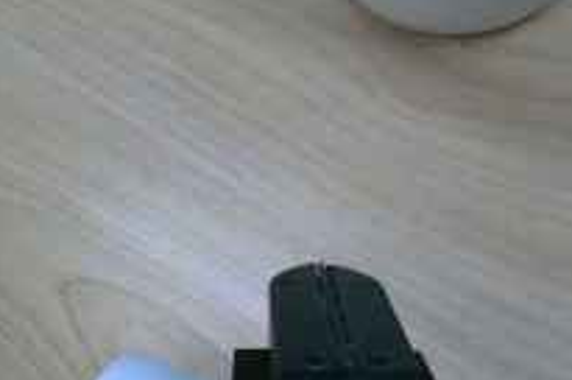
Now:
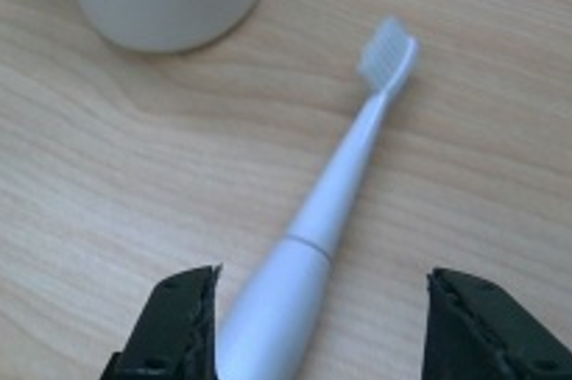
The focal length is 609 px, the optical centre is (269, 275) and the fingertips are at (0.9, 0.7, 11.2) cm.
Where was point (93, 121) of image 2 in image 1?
[341, 110]
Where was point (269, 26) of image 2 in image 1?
out of view
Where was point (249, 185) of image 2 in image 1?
[559, 221]
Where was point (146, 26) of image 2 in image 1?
out of view
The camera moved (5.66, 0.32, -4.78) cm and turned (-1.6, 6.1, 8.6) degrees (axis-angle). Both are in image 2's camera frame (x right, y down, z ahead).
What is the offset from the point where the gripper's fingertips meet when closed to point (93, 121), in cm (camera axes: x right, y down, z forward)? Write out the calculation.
Same point in image 1: (341, 110)
Lens distortion: small
Without the rotation = (341, 110) rotated by (1.6, -6.1, -8.6) degrees = (250, 88)
Disparity in x = 250 - 93 = 157 px
Pixels from centre = 250 - 269 = -19 px
Depth = (focal length × move right - pixels from centre × move ahead) / disparity = (609 × 5.66 - (-19) × (-4.78)) / 157 = (3446.94 - 90.82) / 157 = 3356.12 / 157 = 21.4 cm
Right of the camera = (x - centre x) × depth / focal length = (93 - 269) × 21.4 / 609 = -6.2 cm
Down from the camera = (y - centre y) × depth / focal length = (121 - 275) × 21.4 / 609 = -5.4 cm
Offset = (right, down, depth) - fingertips = (-6.2, -5.4, 21.4) - (0.9, 0.7, 11.2) = (-7.1, -6.1, 10.2) cm
Between the fingers? no
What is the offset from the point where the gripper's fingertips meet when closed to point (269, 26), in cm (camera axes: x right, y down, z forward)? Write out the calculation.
Same point in image 1: out of view, so can't triangulate
Estimated depth ≈ 21.9 cm
Right of the camera = (x - centre x) × depth / focal length = (269 - 269) × 21.9 / 609 = 0.0 cm
Down from the camera = (y - centre y) × depth / focal length = (26 - 275) × 21.9 / 609 = -9.0 cm
Offset = (right, down, depth) - fingertips = (0.0, -9.0, 21.9) - (0.9, 0.7, 11.2) = (-0.9, -9.7, 10.7) cm
Between the fingers? no
